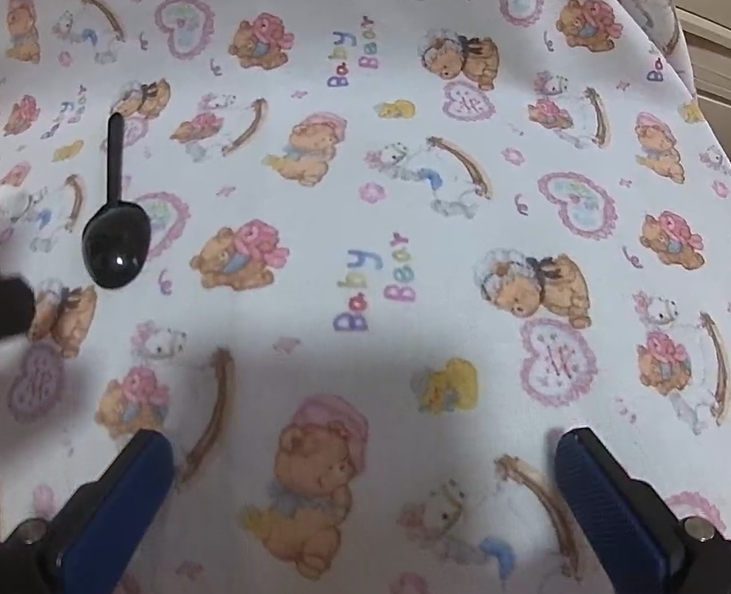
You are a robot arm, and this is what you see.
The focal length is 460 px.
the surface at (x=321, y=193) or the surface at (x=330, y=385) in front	the surface at (x=330, y=385)
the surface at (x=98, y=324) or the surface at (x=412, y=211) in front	the surface at (x=98, y=324)
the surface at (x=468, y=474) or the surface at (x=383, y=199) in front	the surface at (x=468, y=474)
